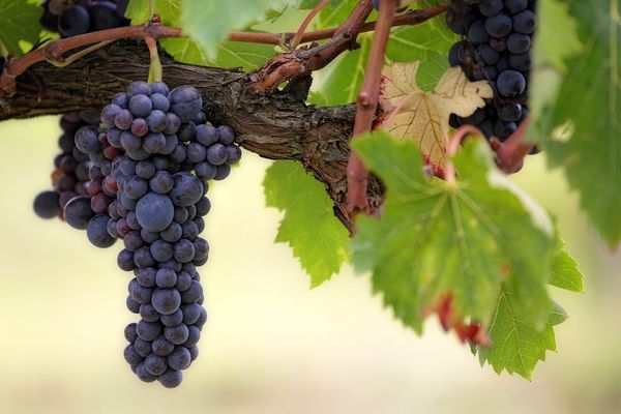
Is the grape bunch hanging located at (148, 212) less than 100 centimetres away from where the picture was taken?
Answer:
Yes
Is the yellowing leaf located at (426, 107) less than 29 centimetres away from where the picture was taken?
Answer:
No
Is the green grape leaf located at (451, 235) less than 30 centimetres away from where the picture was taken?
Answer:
No
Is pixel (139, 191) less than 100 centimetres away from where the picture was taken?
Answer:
Yes
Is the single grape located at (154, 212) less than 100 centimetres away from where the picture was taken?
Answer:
Yes
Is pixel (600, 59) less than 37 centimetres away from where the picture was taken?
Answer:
No
